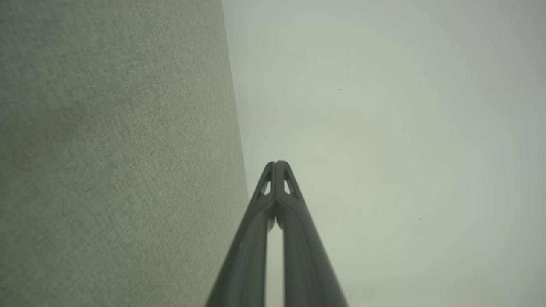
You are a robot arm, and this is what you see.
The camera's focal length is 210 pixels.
> Is pixel (140, 126) further back in the scene than pixel (456, 56)? Answer yes or no.
no
> Please report the distance between the lens and pixel (74, 227). Report lengths in m.
around 0.124 m
> Which is at a greater distance from the camera, pixel (66, 284) or pixel (134, 204)?
pixel (134, 204)
> Find the distance between pixel (84, 202) and pixel (140, 126). Report lengths in m.
around 0.073 m
